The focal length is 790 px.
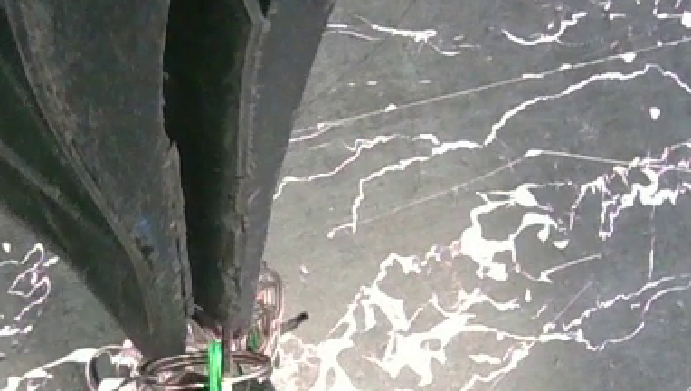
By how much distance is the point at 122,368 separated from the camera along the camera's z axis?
0.904 feet

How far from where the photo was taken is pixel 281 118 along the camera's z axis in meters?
0.123

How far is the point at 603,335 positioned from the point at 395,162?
11.0cm

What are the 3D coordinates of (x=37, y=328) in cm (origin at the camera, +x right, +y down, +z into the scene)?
(-11.2, 4.8, 27.1)

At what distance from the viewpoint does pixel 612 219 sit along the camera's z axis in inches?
13.37

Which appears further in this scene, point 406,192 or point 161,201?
point 406,192

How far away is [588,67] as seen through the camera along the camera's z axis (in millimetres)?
356

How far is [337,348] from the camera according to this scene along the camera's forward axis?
0.297 metres

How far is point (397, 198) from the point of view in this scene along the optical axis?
1.045ft

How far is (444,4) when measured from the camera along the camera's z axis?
0.346 meters

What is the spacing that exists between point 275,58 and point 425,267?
8.38 inches

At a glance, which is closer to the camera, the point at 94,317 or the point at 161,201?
the point at 161,201

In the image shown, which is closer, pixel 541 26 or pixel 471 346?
pixel 471 346

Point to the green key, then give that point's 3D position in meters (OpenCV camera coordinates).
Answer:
[212, 377], at (-0.023, 0.031, 0.131)

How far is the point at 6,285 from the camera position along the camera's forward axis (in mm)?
273

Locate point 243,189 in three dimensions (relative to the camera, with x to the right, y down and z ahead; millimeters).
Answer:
(-16, -1, 125)

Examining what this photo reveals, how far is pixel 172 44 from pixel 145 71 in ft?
0.047

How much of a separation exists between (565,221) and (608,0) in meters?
0.103
